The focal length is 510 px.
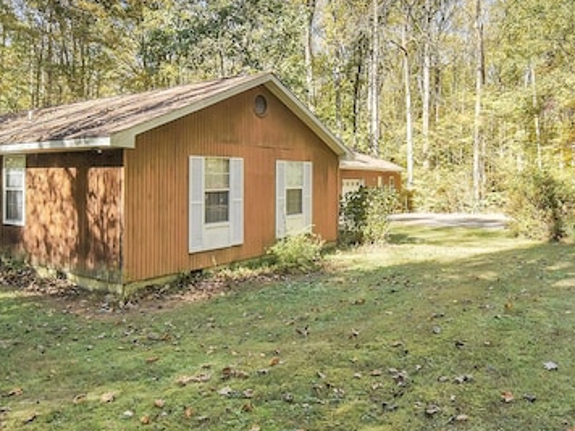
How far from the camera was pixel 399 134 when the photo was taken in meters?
32.0

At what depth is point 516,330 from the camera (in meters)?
5.93

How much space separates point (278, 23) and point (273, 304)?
53.6 ft

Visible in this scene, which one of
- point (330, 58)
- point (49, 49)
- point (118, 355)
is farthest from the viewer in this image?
point (330, 58)

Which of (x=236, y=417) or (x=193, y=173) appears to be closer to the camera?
(x=236, y=417)

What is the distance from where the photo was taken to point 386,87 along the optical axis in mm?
35257

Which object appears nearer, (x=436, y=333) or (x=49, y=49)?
(x=436, y=333)

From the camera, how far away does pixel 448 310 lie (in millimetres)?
6854

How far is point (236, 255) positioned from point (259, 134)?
256cm

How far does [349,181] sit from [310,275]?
13.0 meters

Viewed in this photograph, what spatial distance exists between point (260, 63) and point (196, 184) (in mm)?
13433

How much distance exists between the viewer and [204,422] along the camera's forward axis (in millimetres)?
3827

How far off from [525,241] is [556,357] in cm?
965

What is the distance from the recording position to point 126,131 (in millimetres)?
7613

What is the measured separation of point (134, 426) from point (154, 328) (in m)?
2.89

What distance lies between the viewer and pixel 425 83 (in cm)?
2719

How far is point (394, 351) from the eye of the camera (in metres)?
5.32

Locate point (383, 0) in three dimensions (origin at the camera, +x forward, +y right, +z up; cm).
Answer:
(2579, 481, 1076)

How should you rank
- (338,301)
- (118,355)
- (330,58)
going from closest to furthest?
(118,355) < (338,301) < (330,58)

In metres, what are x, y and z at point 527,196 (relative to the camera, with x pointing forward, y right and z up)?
(14.12, 6.57, 0.53)

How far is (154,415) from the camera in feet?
13.0

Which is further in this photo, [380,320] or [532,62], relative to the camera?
[532,62]

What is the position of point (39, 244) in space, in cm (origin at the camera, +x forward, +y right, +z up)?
(958, -468, -55)
